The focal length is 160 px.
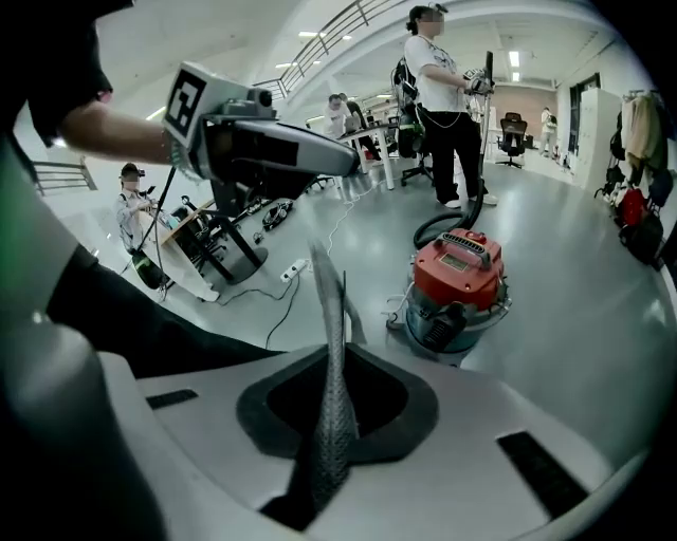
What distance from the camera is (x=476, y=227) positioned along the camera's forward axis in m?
0.956

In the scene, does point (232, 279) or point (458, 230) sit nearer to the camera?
point (458, 230)

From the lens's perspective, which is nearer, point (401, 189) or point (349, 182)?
point (401, 189)

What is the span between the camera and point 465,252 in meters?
0.343

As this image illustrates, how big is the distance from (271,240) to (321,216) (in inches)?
27.13

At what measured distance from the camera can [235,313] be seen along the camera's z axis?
113.1 centimetres

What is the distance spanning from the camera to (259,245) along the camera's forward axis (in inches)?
75.41

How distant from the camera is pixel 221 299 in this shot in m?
1.338

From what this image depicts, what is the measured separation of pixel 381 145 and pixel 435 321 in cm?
195.0

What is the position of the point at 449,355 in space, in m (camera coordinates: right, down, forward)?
(0.389, 0.319, 0.460)

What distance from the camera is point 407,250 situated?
41.02 inches

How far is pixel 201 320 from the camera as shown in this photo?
1.209m

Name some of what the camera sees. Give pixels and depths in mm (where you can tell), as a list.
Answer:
- person (439, 96)
- vacuum cleaner (455, 291): 297 mm

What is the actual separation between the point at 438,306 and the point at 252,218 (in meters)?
3.745

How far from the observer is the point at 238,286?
1.387 meters

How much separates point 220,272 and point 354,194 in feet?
6.314

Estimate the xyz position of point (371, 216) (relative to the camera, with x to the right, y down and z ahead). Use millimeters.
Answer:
(319, -497, 1532)

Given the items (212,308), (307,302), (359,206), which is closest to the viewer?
(307,302)
